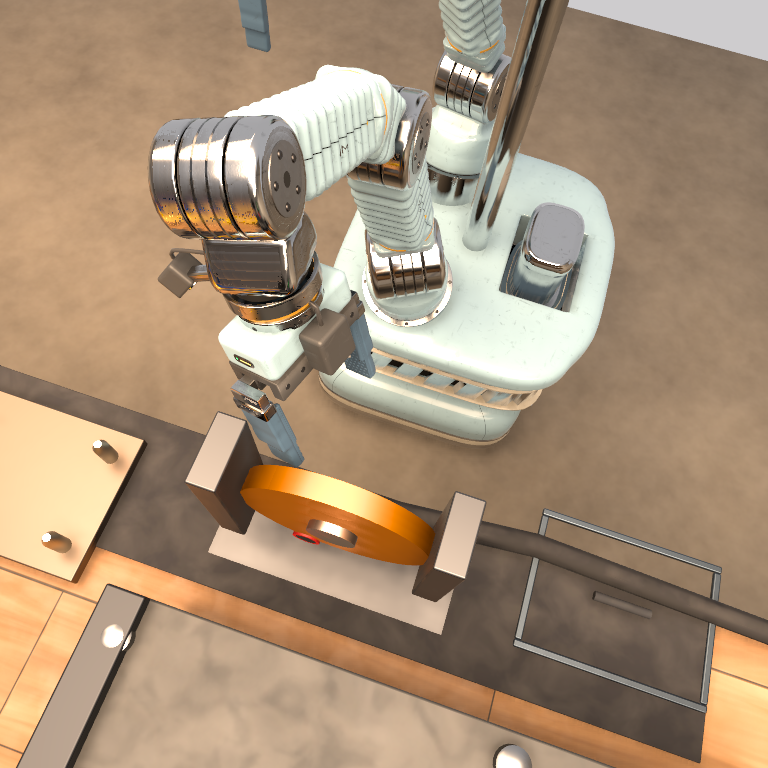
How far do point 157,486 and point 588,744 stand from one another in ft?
1.68

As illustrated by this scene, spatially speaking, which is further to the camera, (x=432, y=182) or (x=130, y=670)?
(x=432, y=182)

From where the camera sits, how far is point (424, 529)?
51.2 centimetres

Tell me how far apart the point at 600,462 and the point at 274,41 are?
5.429 feet

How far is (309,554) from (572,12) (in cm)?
225.8

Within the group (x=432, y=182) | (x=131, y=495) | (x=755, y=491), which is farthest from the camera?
(x=755, y=491)

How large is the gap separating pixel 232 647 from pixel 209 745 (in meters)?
0.06

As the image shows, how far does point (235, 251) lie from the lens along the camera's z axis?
0.41 meters

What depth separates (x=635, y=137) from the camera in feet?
6.63

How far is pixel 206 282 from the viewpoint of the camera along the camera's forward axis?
1.72 metres

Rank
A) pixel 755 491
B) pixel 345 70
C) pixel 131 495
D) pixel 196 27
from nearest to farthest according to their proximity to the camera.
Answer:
1. pixel 345 70
2. pixel 131 495
3. pixel 755 491
4. pixel 196 27

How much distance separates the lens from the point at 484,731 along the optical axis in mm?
439

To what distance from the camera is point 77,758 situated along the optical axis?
420mm

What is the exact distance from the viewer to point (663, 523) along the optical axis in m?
1.53

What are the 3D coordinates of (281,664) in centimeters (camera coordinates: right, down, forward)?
(-7.1, 19.4, 44.9)

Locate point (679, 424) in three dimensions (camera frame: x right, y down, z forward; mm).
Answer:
(742, 102, 1632)

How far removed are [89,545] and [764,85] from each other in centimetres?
244.3

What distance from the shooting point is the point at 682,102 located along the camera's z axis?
2.10m

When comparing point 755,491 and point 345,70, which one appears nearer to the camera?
point 345,70

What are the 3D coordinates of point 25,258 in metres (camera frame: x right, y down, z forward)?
(-0.949, -0.332, 1.720)

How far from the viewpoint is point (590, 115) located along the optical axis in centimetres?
204.9

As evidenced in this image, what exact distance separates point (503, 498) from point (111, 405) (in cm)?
101.5

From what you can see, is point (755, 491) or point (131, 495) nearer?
point (131, 495)
